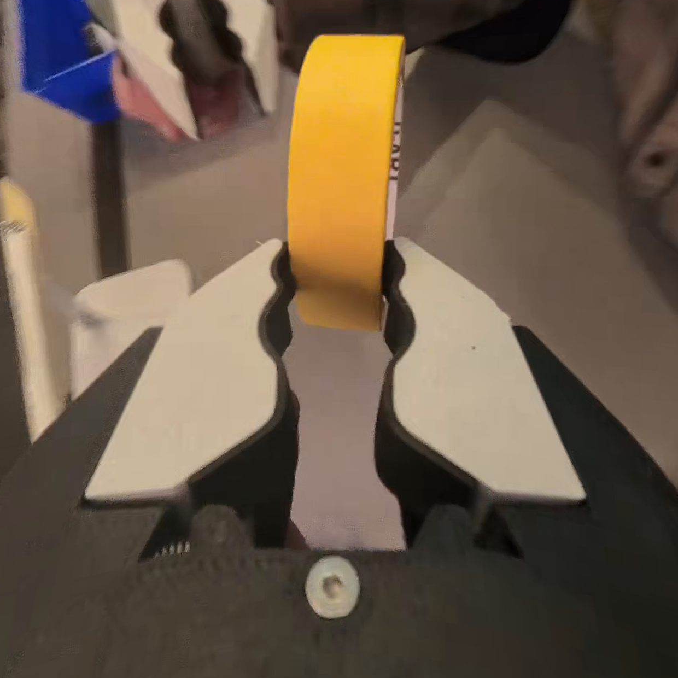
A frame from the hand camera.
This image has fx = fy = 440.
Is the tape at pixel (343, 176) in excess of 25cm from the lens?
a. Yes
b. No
b
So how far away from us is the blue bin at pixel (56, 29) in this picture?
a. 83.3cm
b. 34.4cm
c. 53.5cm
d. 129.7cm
c
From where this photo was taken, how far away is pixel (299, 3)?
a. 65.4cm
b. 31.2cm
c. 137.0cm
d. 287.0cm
b
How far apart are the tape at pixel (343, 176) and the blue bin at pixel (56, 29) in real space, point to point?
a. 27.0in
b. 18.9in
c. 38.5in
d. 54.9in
a
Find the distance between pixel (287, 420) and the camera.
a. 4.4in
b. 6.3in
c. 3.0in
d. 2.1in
c
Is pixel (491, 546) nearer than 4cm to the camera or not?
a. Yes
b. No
b
